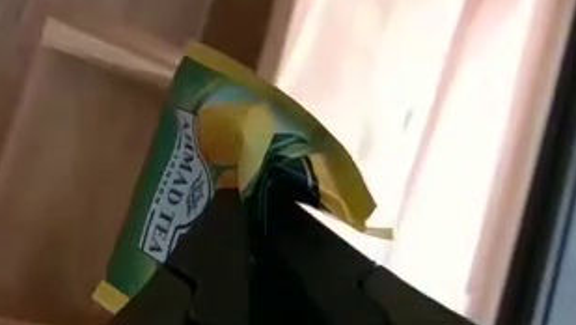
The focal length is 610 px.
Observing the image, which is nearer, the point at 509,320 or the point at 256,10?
the point at 256,10

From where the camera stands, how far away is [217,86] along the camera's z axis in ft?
0.385

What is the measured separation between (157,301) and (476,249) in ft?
0.981

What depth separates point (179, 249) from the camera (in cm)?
7.9

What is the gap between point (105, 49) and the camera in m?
0.154

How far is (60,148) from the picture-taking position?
0.614 feet

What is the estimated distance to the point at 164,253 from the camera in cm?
11.8

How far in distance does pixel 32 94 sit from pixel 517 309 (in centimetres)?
28.3

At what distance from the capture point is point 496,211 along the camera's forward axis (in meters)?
0.354

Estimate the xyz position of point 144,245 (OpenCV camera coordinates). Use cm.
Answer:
(-2.9, 1.7, 12.1)

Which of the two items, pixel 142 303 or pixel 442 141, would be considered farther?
pixel 442 141

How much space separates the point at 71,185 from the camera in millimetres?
190

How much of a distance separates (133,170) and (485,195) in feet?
0.702

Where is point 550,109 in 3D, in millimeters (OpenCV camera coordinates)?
(152, -32, 380)

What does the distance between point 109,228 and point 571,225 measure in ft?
0.894

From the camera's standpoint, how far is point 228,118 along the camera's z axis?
0.112 metres

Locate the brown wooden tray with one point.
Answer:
[96, 53]

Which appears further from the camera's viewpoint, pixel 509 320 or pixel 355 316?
pixel 509 320

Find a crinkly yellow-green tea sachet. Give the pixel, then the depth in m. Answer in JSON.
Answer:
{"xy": [217, 176], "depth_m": 0.112}
